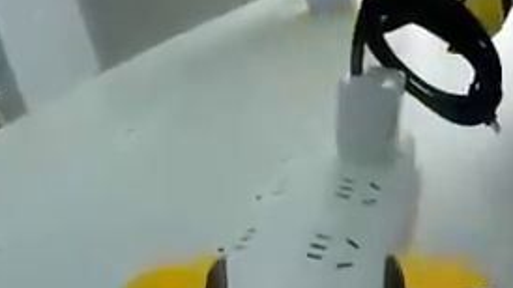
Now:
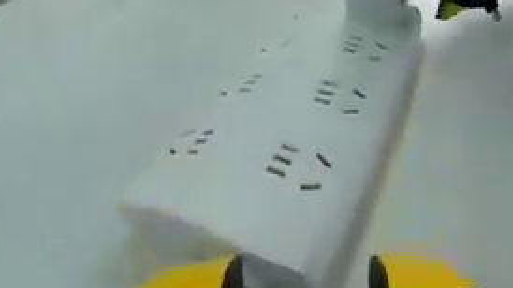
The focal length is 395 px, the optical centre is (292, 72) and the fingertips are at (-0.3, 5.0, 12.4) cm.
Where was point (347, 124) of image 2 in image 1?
[341, 278]
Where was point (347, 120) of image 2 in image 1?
[341, 274]
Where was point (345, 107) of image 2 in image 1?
[339, 260]
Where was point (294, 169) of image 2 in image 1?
out of view
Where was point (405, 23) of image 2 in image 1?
[398, 154]
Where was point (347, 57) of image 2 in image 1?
[340, 203]
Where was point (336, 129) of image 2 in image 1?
[330, 286]
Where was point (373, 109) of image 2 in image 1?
[368, 258]
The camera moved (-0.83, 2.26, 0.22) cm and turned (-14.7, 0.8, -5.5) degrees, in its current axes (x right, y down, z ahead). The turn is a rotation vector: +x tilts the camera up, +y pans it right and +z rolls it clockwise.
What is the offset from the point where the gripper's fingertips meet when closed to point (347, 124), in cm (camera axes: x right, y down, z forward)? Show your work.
In image 1: (341, 278)
Lens distortion: too large to triangulate
Depth by eye: about 16.7 cm
Right of the camera = (x - centre x) * depth / focal length = (347 - 292) * 16.7 / 395 = 2.3 cm
Down from the camera = (y - centre y) * depth / focal length = (124 - 72) * 16.7 / 395 = 2.2 cm
Offset = (right, down, depth) - fingertips = (2.3, 2.2, 16.7) - (-0.3, 5.0, 12.4) = (2.6, -2.8, 4.3) cm
If I closed now, would that point be between the fingertips? no
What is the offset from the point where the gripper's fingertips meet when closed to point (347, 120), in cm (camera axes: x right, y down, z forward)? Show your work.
In image 1: (341, 274)
Lens distortion: too large to triangulate
Depth by eye: about 16.9 cm
Right of the camera = (x - centre x) * depth / focal length = (347 - 292) * 16.9 / 395 = 2.4 cm
Down from the camera = (y - centre y) * depth / focal length = (120 - 72) * 16.9 / 395 = 2.1 cm
Offset = (right, down, depth) - fingertips = (2.4, 2.1, 16.9) - (-0.3, 5.0, 12.4) = (2.7, -2.9, 4.5) cm
If I closed now, would that point be between the fingertips? no
